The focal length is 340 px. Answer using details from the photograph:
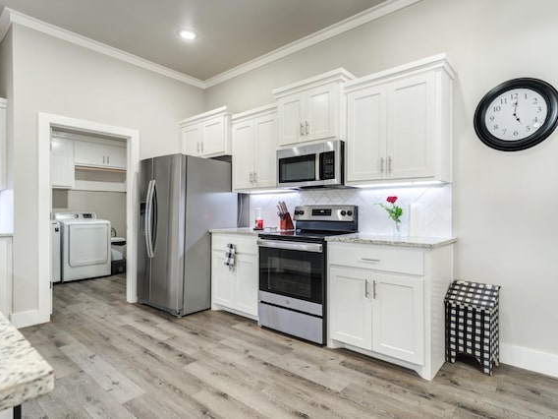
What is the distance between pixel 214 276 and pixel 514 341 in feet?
9.21

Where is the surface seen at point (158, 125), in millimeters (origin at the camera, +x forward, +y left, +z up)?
(4470, 1564, 1094)

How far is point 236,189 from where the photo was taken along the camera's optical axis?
3963 millimetres

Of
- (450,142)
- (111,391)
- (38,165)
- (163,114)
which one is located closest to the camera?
(111,391)

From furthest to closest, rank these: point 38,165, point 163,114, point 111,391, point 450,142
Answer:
1. point 163,114
2. point 38,165
3. point 450,142
4. point 111,391

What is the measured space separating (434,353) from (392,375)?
32 cm

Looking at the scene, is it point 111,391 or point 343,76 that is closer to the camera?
point 111,391

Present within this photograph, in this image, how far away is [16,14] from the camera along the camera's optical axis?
10.8 ft

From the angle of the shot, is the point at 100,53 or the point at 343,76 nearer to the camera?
the point at 343,76

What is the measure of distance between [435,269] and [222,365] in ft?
5.48

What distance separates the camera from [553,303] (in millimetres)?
2242

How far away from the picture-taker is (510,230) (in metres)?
2.41

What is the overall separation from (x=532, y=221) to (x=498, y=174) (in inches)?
16.0

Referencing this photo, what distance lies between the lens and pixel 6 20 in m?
3.36

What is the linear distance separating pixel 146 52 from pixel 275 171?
2173 millimetres

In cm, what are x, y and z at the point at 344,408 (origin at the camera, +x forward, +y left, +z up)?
(192, -38, -114)

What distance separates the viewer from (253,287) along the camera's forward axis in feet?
11.0

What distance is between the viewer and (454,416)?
182 cm

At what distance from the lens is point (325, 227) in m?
3.36

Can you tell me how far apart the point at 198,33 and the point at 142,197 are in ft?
6.20

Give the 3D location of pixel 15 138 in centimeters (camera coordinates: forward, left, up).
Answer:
(336, 254, 69)

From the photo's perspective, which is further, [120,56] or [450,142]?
[120,56]

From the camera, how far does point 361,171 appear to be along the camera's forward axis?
9.34 ft
